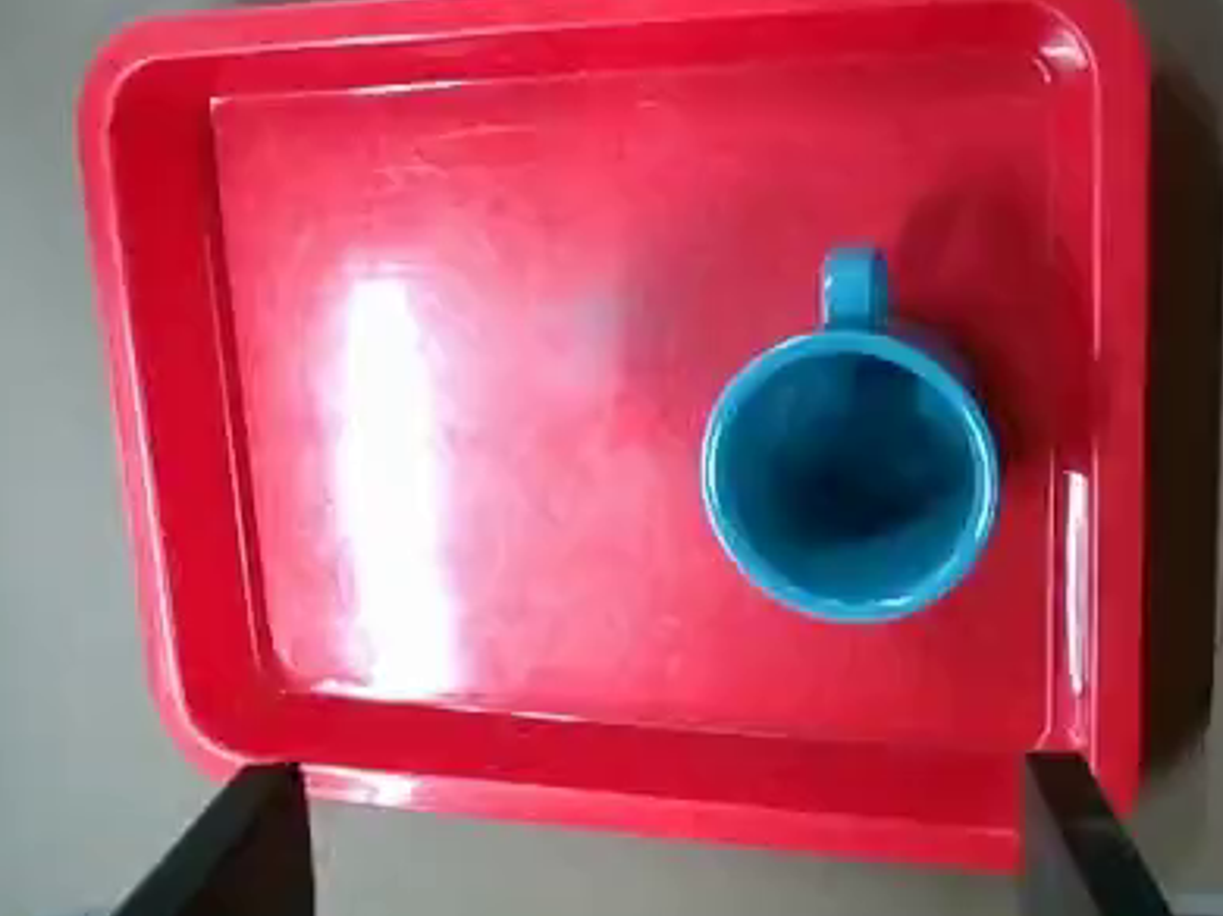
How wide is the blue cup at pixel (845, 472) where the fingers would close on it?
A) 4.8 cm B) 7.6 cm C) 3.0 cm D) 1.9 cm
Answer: B)
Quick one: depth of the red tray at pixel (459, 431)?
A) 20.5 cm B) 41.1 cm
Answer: B)
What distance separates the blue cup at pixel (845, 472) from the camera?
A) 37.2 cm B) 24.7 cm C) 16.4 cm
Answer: A)
